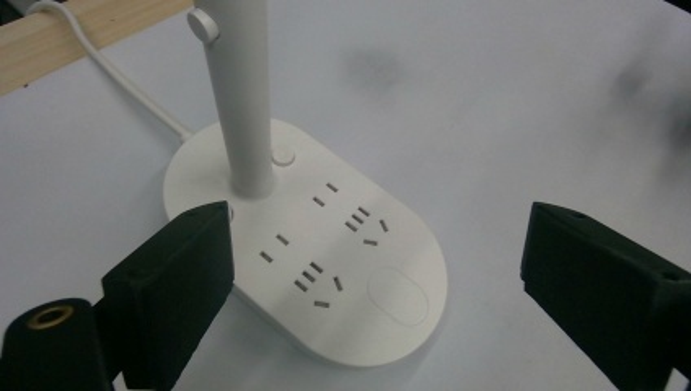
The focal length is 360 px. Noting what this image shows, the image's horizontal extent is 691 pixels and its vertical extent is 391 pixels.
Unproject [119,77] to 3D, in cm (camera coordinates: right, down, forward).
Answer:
(-16.3, -8.5, 25.3)

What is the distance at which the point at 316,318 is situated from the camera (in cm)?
17.7

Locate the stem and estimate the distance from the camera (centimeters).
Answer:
(240, 105), 13.5 centimeters

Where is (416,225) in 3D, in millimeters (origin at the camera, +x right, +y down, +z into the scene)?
(42, 18, 210)

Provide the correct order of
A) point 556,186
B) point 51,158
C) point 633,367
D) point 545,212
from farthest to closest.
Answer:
point 556,186
point 51,158
point 545,212
point 633,367

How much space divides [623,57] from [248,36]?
431 millimetres

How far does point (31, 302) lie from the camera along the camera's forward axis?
0.615 ft

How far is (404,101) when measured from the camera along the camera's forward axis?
29.7cm

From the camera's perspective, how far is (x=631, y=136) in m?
0.32

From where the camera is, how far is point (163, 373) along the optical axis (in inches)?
2.57

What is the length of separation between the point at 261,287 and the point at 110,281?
0.402 ft

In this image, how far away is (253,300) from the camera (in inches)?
6.97

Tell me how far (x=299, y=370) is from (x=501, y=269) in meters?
0.15

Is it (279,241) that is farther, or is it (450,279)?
(450,279)

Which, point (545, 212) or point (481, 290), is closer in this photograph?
point (545, 212)

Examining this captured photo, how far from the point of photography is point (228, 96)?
0.432 feet

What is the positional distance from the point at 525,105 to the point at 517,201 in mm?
104

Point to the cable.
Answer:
[114,77]

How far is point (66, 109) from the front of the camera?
0.24 m
